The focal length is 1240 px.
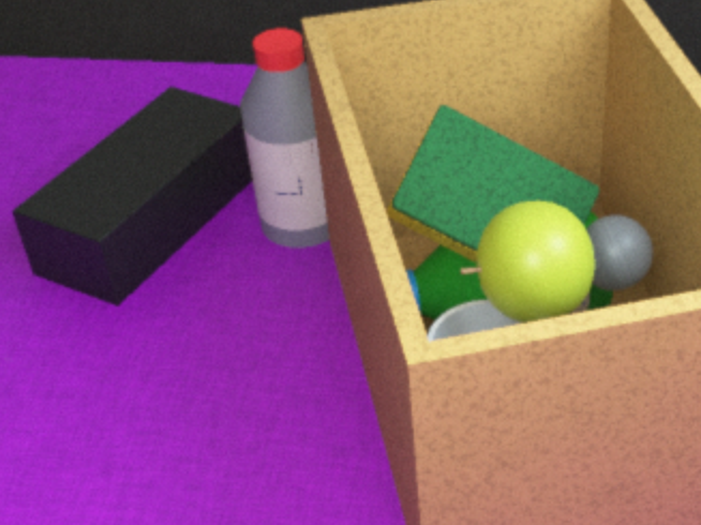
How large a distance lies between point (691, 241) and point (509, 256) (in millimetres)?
135

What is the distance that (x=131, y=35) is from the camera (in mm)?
1441

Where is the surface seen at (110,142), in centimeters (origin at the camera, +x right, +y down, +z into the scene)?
(-16.2, -8.1, 86.5)

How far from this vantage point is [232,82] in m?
1.018

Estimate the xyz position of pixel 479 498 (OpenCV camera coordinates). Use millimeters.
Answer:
(60, 111, 575)

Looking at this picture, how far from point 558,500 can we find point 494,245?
0.131 metres

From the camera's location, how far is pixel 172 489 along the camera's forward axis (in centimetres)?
69.4

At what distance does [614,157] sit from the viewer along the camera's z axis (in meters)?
0.801

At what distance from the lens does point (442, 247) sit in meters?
0.743

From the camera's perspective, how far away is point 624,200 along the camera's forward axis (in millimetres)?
794

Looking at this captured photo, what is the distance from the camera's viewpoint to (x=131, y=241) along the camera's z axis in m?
0.809

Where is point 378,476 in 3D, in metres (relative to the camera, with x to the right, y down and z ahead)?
(0.015, 0.119, 0.687)

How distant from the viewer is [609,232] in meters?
0.673

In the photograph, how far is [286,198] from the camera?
2.698ft
